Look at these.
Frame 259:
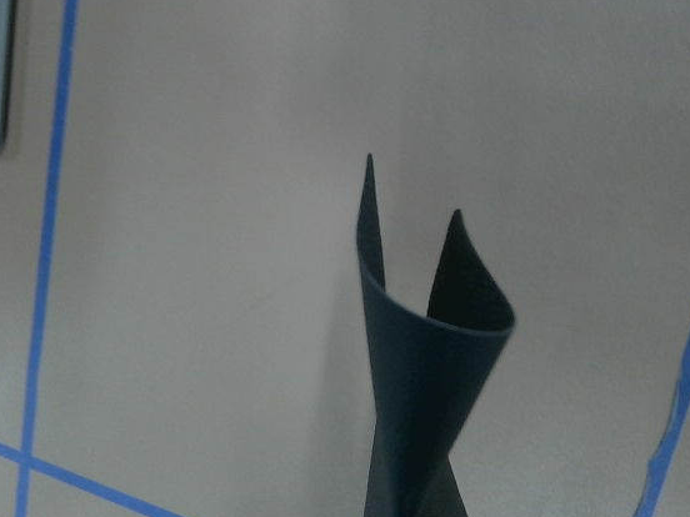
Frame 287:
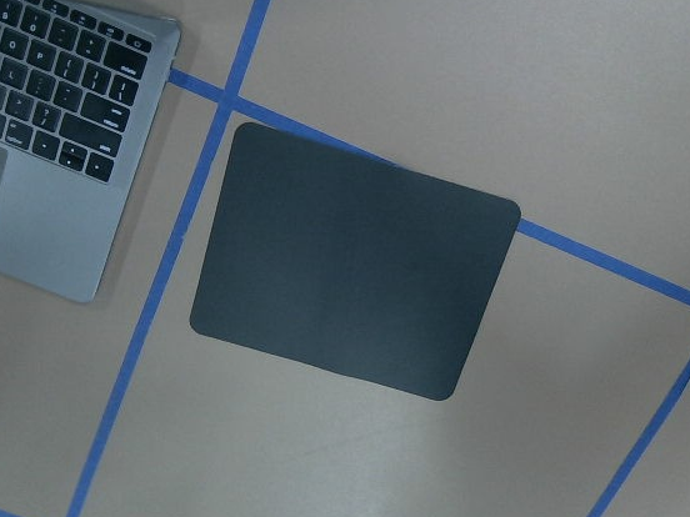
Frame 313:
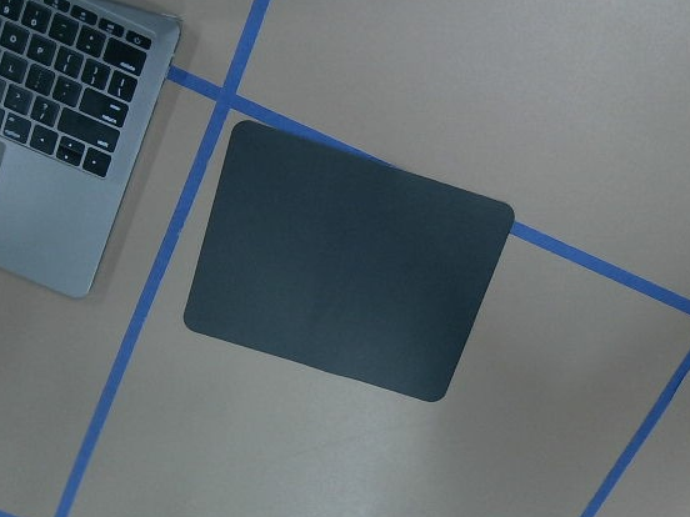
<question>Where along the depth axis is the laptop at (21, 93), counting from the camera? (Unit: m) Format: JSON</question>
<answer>{"result_m": 0.389}</answer>
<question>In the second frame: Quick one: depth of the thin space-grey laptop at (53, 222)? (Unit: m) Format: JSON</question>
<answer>{"result_m": 0.413}</answer>
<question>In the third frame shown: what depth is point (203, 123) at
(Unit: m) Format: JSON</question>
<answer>{"result_m": 0.401}</answer>
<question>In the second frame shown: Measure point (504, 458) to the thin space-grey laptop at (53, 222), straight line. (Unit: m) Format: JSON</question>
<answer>{"result_m": 0.388}</answer>
